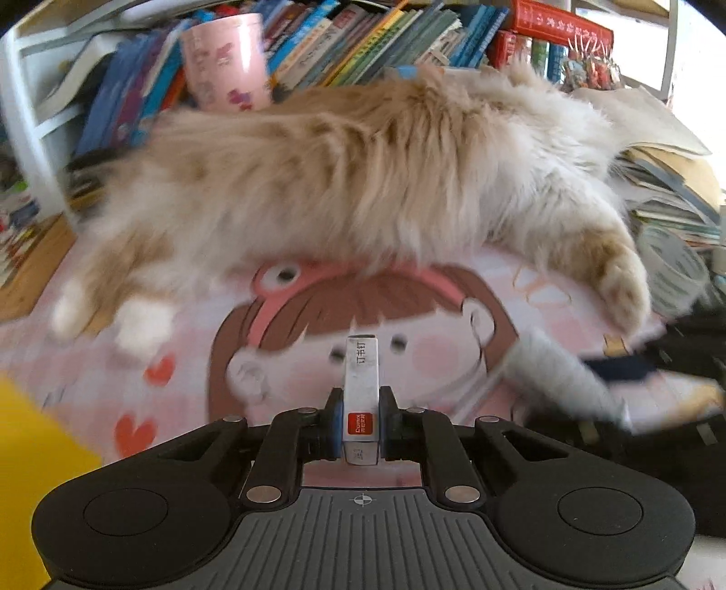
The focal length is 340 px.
depth to the spot at pixel 184,335 (millimetres)	208
depth to the spot at pixel 184,282 (millimetres)	220
depth to the spot at pixel 395,387 (millimetres)	180
depth to the spot at pixel 231,244 (millimetres)	216
depth to the spot at pixel 581,209 (millimetres)	217
